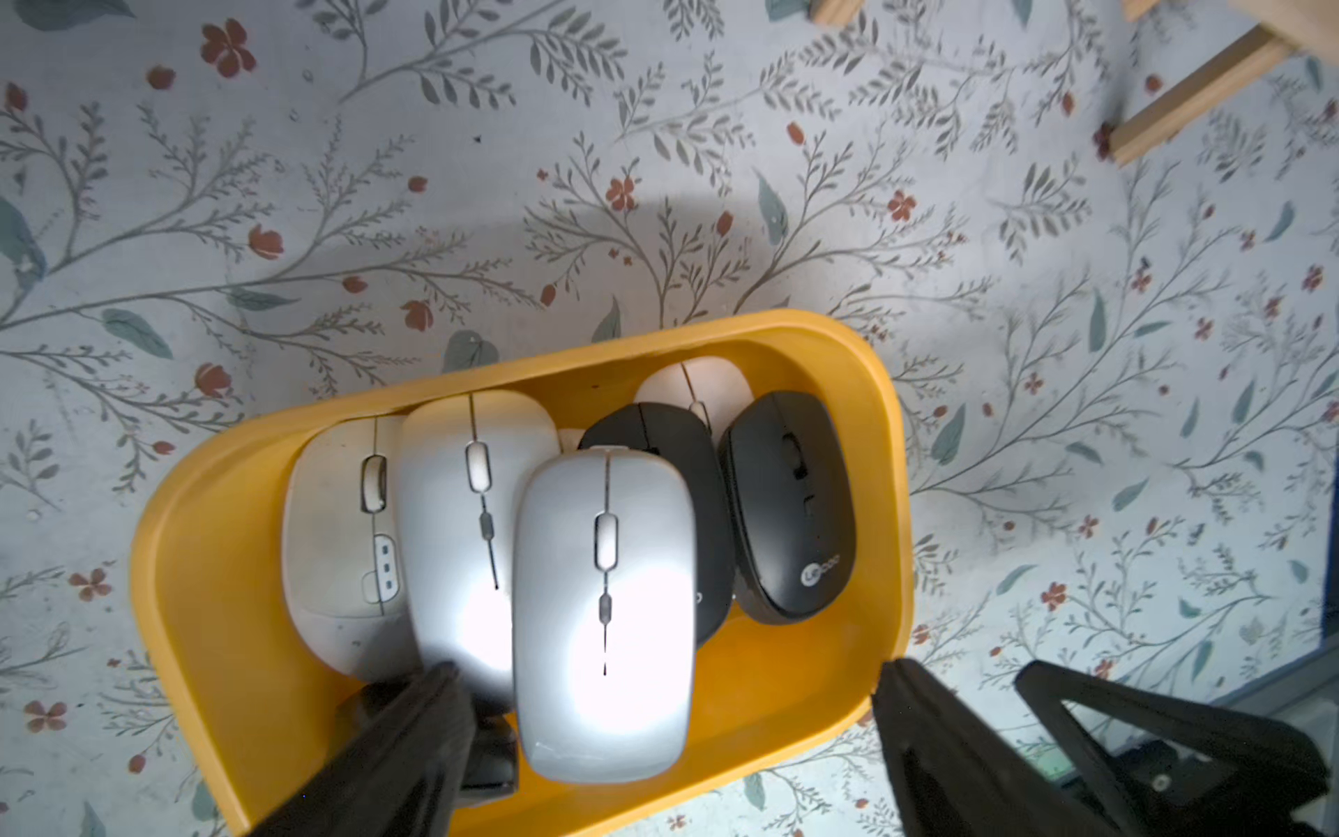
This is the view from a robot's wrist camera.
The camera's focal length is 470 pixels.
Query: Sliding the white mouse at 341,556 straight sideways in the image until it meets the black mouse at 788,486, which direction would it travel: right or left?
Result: right
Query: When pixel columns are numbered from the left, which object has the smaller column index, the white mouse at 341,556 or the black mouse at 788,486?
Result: the white mouse
